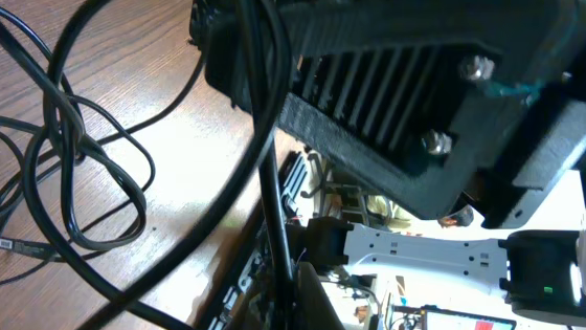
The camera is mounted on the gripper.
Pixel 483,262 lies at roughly 0.40 metres from the camera.
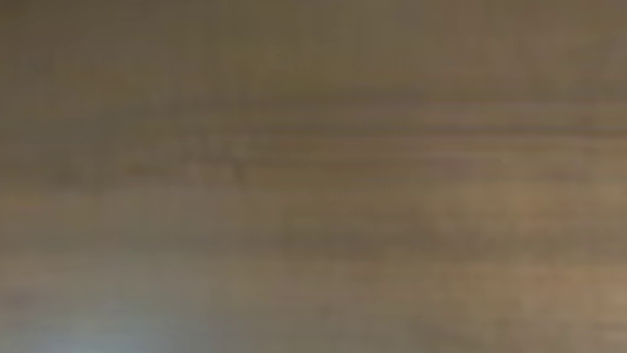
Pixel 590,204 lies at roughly 0.42 metres from the camera.
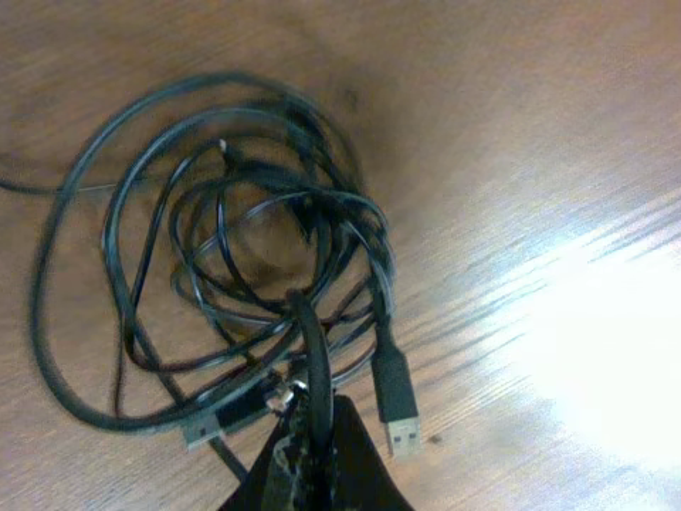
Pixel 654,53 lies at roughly 0.26 metres from the camera.
